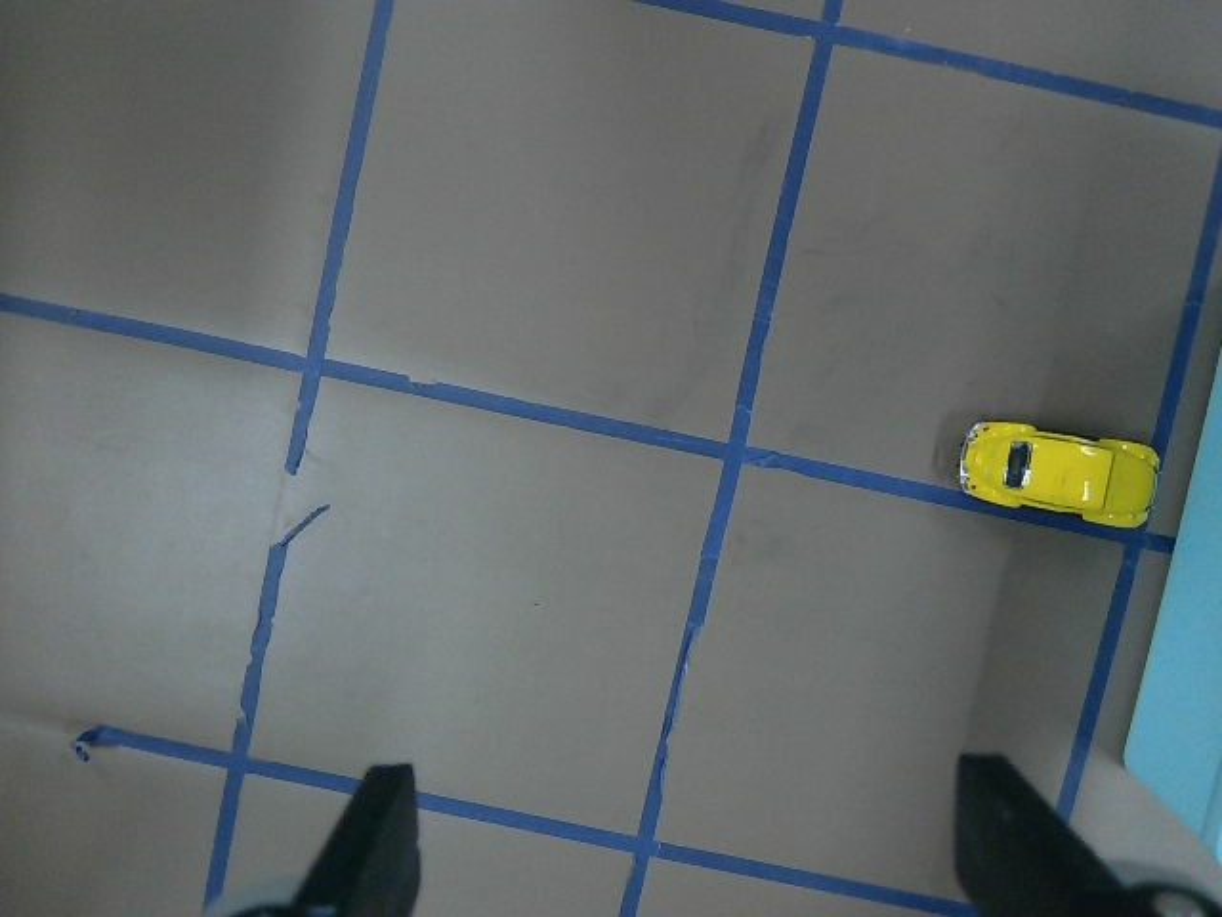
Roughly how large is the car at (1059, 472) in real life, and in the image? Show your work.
True size ≈ 10.5 cm
Endpoints: (962, 456), (1156, 489)
Apparent size = √((1156 − 962)² + (489 − 456)²) = 197 px
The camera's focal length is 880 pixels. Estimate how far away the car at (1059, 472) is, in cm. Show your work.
Depth = focal length × true size / apparent size = 880 × 10.5 / 197 = 46.9 cm
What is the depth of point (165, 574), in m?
0.52
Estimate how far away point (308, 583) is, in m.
0.52
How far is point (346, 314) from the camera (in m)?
0.51
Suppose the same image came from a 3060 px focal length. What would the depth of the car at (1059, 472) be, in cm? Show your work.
Depth = focal length × true size / apparent size = 3060 × 10.5 / 197 = 163.1 cm
